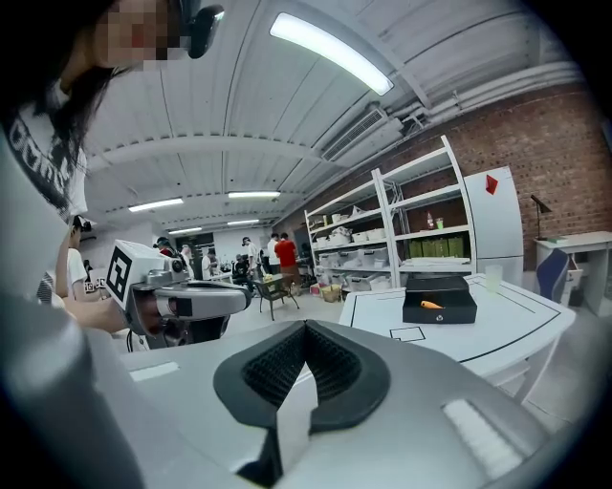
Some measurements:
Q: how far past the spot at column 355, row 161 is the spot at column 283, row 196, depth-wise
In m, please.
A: 1.89
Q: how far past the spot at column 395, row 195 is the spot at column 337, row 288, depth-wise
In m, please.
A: 0.56
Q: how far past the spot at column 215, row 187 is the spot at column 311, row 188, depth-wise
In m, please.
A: 1.18
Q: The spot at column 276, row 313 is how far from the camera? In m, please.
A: 2.48
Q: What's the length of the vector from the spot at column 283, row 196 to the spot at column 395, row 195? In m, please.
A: 3.26
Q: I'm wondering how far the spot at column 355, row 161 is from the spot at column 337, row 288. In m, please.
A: 2.52
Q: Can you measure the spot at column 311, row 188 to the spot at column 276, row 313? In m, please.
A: 3.53
